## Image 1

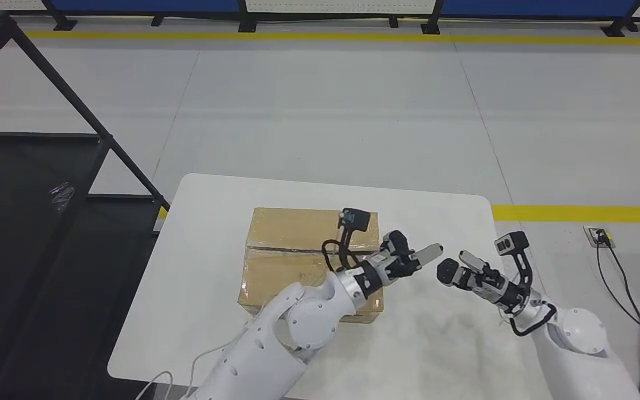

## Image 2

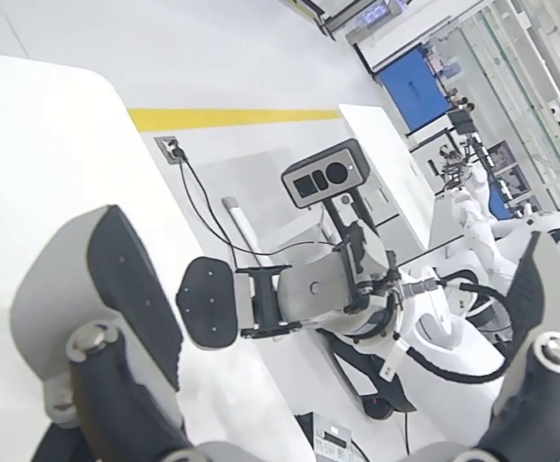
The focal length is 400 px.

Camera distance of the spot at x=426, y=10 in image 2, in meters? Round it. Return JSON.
{"result_m": 4.7}
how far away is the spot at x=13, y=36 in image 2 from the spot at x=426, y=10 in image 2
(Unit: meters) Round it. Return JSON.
{"result_m": 4.9}
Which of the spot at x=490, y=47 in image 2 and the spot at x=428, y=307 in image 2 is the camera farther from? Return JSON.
{"result": "spot at x=490, y=47 in image 2"}
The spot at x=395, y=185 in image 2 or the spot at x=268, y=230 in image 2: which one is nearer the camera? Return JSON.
{"result": "spot at x=395, y=185 in image 2"}
